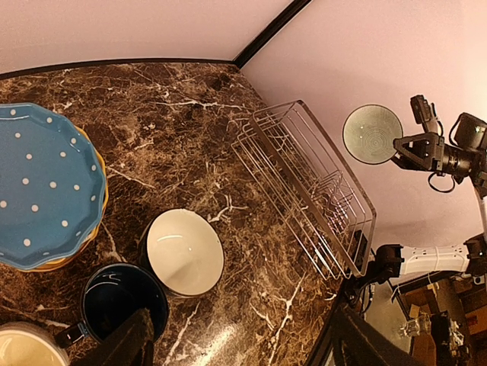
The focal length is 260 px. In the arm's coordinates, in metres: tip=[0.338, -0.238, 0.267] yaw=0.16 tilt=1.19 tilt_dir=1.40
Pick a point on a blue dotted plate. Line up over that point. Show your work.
Blue dotted plate: at (53, 178)
Going straight down, the gripper lands at: (106, 332)
Error right in the image ≈ -0.111 m
Error up in the image ≈ 0.139 m
Image right, in the arm's axes = (cos(yaw), sin(yaw)) = (cos(0.16), sin(0.16)) = (0.987, 0.159)
Image up, in the arm's axes = (-sin(yaw), cos(yaw)) = (-0.159, 0.987)
Move = error right × image right + error up × image up = -0.111 × (0.987, 0.159) + 0.139 × (-0.159, 0.987) = (-0.132, 0.120) m
New position = tip + move = (0.338, -0.238) + (-0.132, 0.120) = (0.206, -0.118) m
Distance to move = √((-0.132)² + 0.120²) = 0.178 m
Lined up already (within 0.02 m)? 0.178 ≥ 0.02, so no
